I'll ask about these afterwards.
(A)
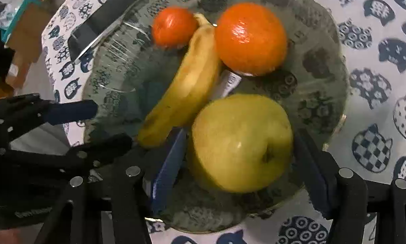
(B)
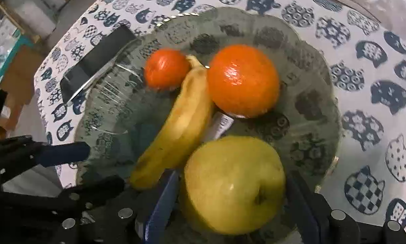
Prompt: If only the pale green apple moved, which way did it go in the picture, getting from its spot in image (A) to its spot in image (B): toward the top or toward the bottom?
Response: toward the bottom

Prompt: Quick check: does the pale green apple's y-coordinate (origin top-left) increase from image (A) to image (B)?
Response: yes

